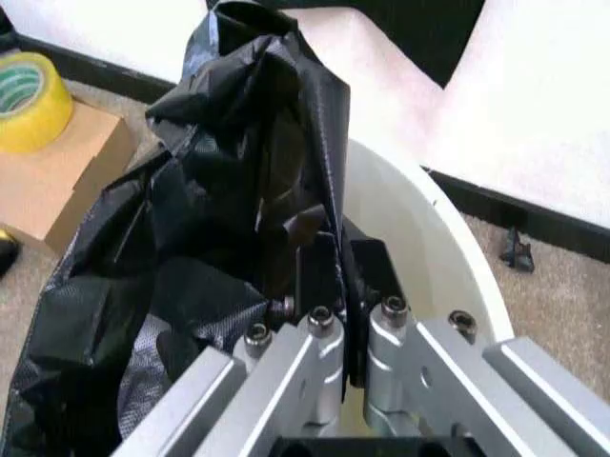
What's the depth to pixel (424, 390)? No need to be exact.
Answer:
8 cm.
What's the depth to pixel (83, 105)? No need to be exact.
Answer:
51 cm.
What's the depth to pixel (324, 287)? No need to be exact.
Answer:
10 cm.
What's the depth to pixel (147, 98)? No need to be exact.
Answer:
59 cm.
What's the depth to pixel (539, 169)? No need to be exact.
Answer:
43 cm.
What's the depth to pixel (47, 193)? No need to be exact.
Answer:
44 cm.
